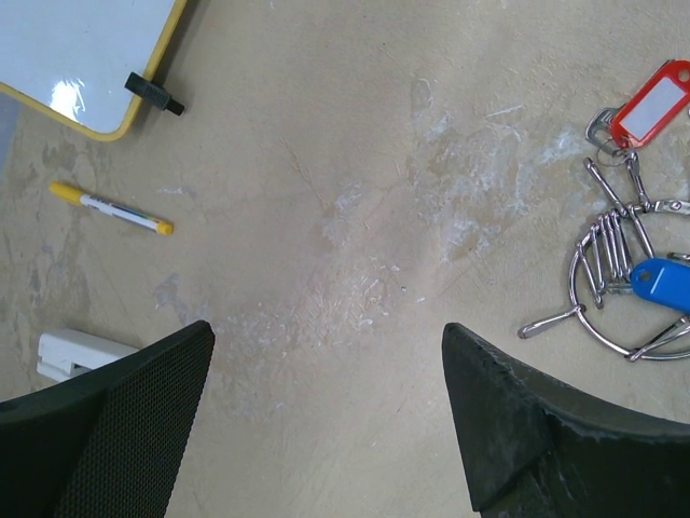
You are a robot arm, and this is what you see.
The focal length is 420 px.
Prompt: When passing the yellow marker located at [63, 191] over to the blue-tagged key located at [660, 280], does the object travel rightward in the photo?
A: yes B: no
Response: A

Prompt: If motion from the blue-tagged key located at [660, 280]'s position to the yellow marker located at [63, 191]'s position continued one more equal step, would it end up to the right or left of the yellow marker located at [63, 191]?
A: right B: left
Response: B

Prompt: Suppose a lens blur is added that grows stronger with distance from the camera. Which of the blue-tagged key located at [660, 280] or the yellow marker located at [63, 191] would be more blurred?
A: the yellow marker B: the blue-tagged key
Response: A

